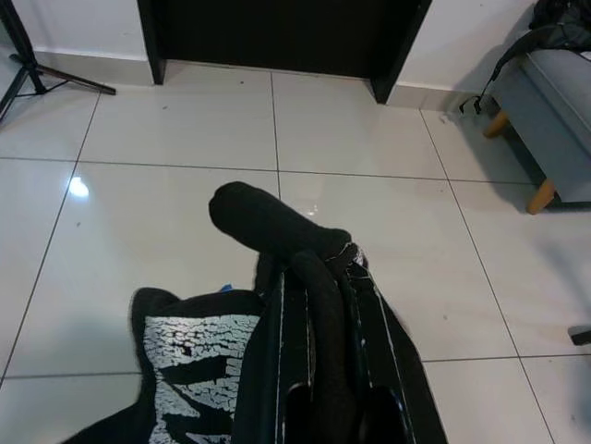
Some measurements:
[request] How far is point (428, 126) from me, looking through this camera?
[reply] 50.4 inches
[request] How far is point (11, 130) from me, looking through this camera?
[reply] 38.7 inches
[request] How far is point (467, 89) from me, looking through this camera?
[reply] 50.4 inches
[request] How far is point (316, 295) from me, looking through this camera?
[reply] 3.2 inches
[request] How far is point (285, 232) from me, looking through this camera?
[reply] 4.4 inches
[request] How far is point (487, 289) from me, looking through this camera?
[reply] 37.1 inches
